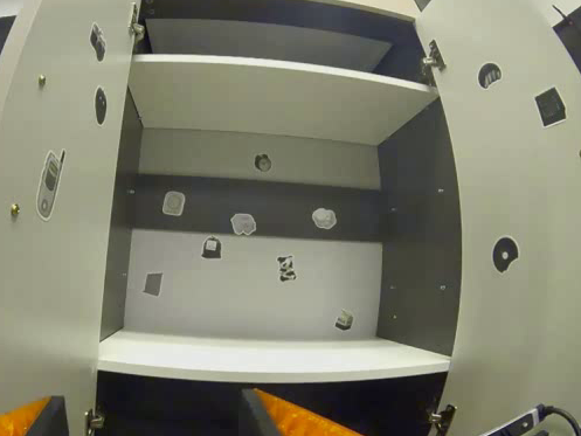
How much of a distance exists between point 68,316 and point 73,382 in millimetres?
91

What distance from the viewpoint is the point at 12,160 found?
6.89 inches

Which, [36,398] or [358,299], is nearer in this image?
[36,398]

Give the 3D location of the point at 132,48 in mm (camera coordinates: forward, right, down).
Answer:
(522, -235, -325)

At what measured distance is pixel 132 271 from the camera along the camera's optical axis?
728 mm

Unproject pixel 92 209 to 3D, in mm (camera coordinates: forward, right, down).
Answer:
(363, -211, -11)

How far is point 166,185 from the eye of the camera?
30.23 inches

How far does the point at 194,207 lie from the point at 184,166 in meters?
0.11

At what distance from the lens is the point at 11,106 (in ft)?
0.54

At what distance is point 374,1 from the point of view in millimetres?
636

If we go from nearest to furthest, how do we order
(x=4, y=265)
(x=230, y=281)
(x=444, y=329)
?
(x=4, y=265), (x=444, y=329), (x=230, y=281)

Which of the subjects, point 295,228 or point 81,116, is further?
point 295,228

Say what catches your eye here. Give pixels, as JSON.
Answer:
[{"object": "cabinet", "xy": [271, 358]}]

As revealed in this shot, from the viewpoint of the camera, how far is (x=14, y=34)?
0.17 m

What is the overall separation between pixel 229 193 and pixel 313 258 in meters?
0.25

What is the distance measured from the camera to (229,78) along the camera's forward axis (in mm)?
596

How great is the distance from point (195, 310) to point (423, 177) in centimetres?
55.6

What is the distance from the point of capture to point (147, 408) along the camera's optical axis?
2.179 feet
